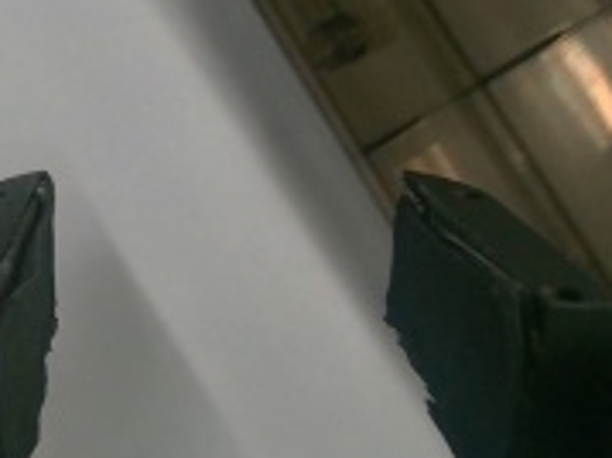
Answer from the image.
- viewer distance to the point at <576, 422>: 3 in
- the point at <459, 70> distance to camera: 6 in
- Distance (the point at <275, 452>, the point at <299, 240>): 2 in
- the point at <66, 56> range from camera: 6 in
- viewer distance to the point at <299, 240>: 7 in
